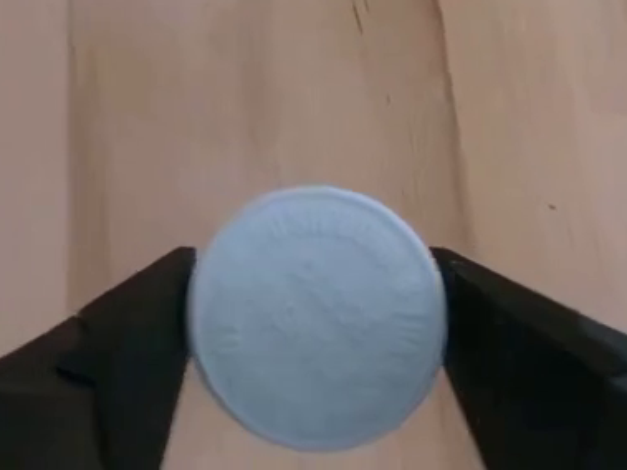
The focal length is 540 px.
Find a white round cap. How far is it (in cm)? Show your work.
Position in the image: (320, 297)
Edges: (189, 318), (445, 318)
Size in pixels = 445 − 189 = 256 px
Actual size ≈ 4.2 cm
Distance = focal length × actual size ÷ size in pixels = 540 × 4.2 ÷ 256 = 8.9 cm
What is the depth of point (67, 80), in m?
0.194
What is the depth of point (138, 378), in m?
0.072
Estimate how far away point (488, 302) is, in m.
0.081
